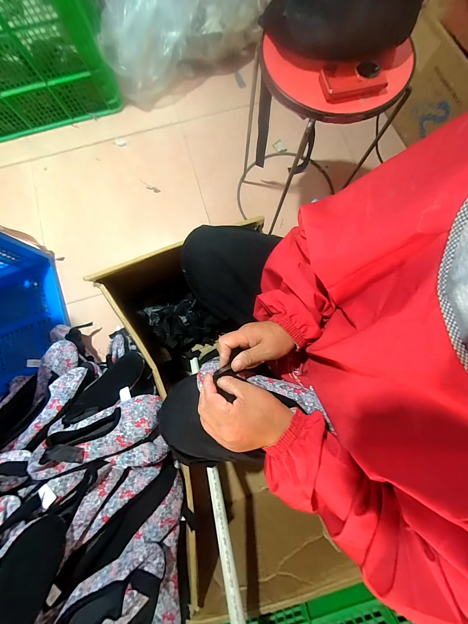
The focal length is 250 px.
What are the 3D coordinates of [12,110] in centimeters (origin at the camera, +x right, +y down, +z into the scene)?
(-84.9, -77.8, 91.6)

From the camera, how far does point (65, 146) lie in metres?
1.01

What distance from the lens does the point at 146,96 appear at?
973 mm

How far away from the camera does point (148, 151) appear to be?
0.97 m

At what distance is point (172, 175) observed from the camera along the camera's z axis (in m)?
0.95

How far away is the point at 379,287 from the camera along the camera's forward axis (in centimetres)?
31.1

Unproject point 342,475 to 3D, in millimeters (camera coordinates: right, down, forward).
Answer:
(128, 192, 319)

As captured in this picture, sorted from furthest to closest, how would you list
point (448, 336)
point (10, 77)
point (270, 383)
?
point (10, 77) > point (270, 383) > point (448, 336)

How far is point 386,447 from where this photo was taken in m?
0.27

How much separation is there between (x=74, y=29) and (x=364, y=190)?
3.611 feet

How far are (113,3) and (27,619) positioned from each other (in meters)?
1.59

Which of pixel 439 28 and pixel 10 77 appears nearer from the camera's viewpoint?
pixel 439 28

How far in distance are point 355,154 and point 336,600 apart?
1.27 meters

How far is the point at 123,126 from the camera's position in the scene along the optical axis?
1051mm

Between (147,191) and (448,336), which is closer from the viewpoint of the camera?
(448,336)

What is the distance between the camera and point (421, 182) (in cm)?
24.0

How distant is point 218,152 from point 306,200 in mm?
415

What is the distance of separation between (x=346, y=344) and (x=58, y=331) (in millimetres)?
844

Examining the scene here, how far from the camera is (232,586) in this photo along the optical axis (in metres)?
0.47

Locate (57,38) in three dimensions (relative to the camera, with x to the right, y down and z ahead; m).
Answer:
(-0.578, -0.894, 0.762)

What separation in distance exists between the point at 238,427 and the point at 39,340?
85.0cm

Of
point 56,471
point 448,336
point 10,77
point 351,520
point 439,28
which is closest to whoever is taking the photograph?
point 448,336

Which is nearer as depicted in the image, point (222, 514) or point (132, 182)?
point (222, 514)
